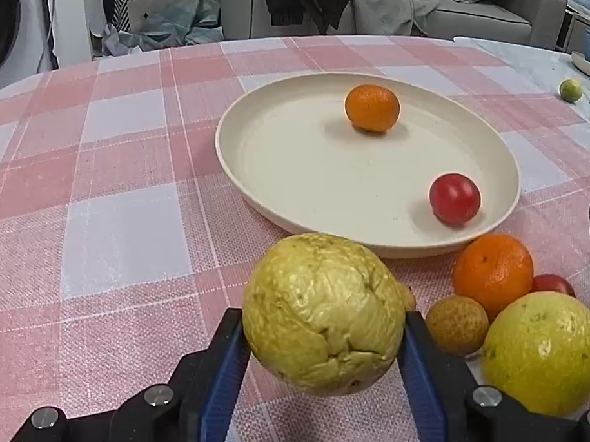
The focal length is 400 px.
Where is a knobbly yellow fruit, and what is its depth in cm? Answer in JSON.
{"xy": [456, 323], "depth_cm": 15.0}
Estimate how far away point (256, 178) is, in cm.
23.6
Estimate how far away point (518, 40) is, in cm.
135.7
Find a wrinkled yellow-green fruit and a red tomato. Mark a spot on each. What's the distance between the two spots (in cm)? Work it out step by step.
Wrinkled yellow-green fruit: at (324, 311), depth ≈ 9.1 cm
Red tomato: at (453, 192), depth ≈ 20.9 cm
Gap across the image ≈ 8.0 cm
Depth gap = 20.9 - 9.1 = 11.8 cm
Straight-line distance = sqrt(gap across the image^2 + depth gap^2) = sqrt(8.0^2 + 11.8^2) = 14.3 cm
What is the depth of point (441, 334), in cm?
15.2
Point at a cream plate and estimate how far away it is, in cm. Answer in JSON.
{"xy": [288, 145], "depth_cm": 26.6}
